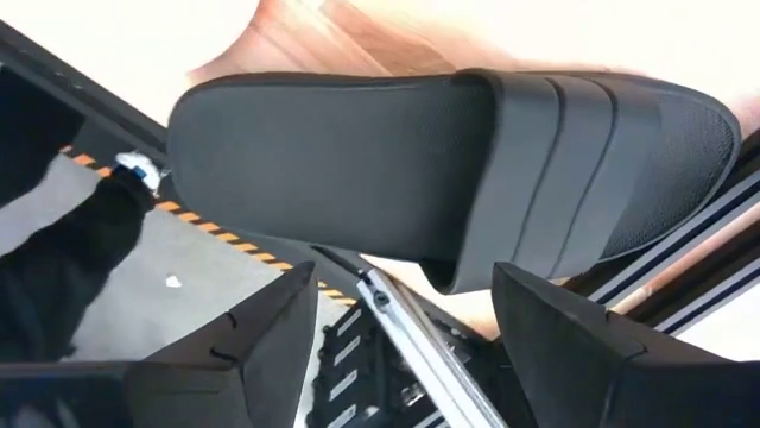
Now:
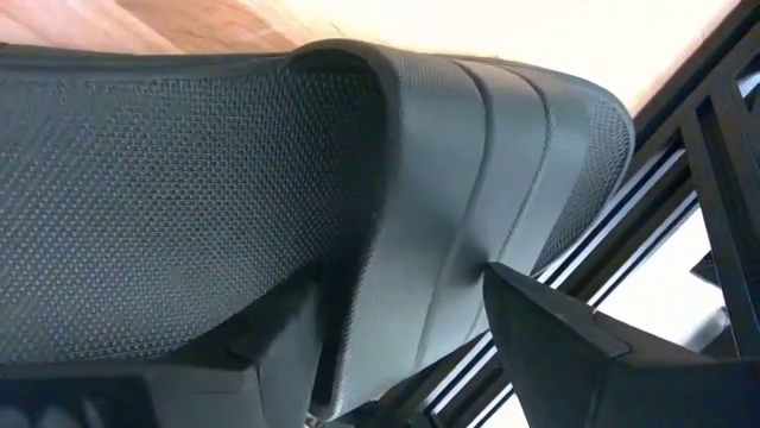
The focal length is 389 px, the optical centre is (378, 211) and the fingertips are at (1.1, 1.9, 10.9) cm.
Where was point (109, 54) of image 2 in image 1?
[357, 75]
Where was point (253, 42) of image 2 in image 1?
[431, 67]
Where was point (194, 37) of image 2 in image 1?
[398, 66]
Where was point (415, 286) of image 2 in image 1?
[507, 229]
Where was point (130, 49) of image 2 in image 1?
[367, 74]
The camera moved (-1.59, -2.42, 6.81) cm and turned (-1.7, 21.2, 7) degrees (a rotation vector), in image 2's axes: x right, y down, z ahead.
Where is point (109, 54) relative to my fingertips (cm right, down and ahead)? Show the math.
In image 1: (357, 75)
Lens distortion: small
With the camera's turn undone = (357, 75) rotated by (1.7, -21.2, -7) degrees = (181, 60)
Shift in x = 181 - 109 = 72 px
Pixels from centre = 181 - 378 = -197 px
Depth = (focal length * move right - pixels from centre * move ahead) / shift = (389 * (-1.59) - (-197) * 6.81) / 72 = (-618.51 - (-1341.57)) / 72 = 723.06 / 72 = 10.0 cm
Right of the camera = (x - centre x) * depth / focal length = (109 - 378) * 10.0 / 389 = -6.9 cm
Down from the camera = (y - centre y) * depth / focal length = (54 - 211) * 10.0 / 389 = -4.0 cm
Offset = (right, down, depth) - fingertips = (-6.9, -4.0, 10.0) - (1.1, 1.9, 10.9) = (-8.0, -5.9, -0.9) cm
Between the fingers? no
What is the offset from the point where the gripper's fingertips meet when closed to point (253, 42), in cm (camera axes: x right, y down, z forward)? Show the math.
In image 1: (431, 67)
Lens distortion: small, but the parallax is too slight for a reliable depth
Estimated depth: about 11.4 cm
Right of the camera = (x - centre x) * depth / focal length = (253 - 378) * 11.4 / 389 = -3.7 cm
Down from the camera = (y - centre y) * depth / focal length = (42 - 211) * 11.4 / 389 = -5.0 cm
Offset = (right, down, depth) - fingertips = (-3.7, -5.0, 11.4) - (1.1, 1.9, 10.9) = (-4.8, -6.9, 0.5) cm
Between the fingers? no
